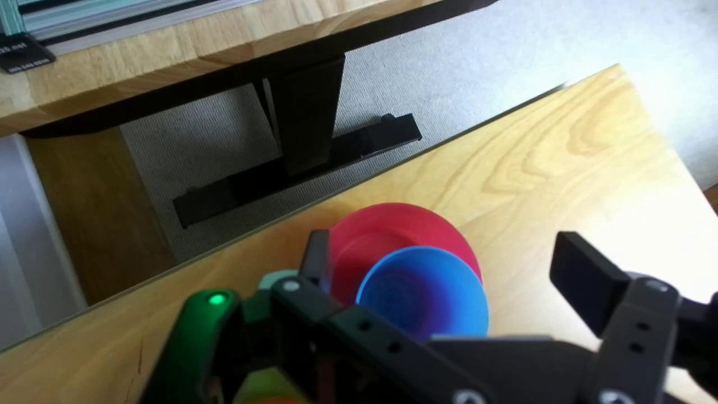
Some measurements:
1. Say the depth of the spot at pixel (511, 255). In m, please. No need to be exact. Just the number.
0.33
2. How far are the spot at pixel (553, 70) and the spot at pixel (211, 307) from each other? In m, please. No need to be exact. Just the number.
1.41
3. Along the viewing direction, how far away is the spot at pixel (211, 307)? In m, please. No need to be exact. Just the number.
0.10
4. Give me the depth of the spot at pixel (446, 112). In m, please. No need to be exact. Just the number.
1.22
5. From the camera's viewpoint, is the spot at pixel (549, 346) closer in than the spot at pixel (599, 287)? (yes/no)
yes
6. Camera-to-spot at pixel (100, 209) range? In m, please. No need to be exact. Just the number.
1.05
